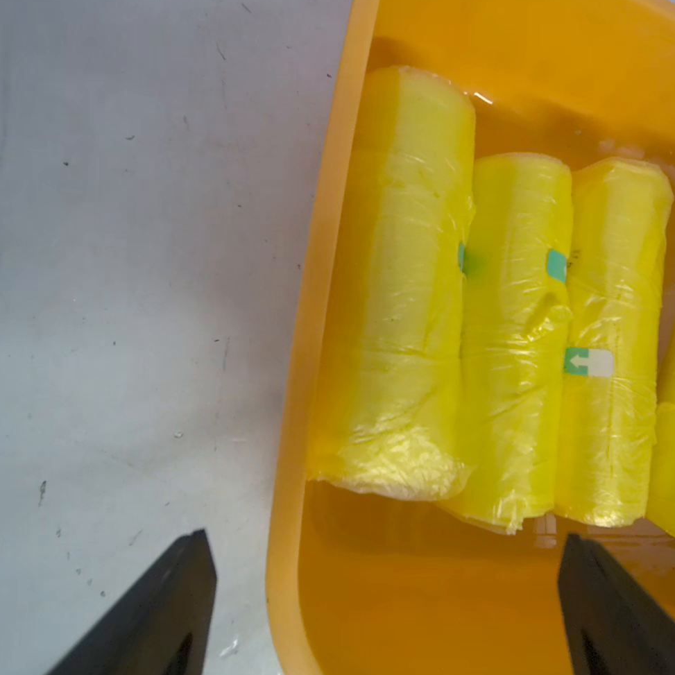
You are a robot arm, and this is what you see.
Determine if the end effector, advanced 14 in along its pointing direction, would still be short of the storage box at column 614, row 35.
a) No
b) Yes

a)

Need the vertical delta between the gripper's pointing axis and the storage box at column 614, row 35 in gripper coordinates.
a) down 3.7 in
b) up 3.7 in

b)

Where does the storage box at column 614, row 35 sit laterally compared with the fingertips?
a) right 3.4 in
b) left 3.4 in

a)

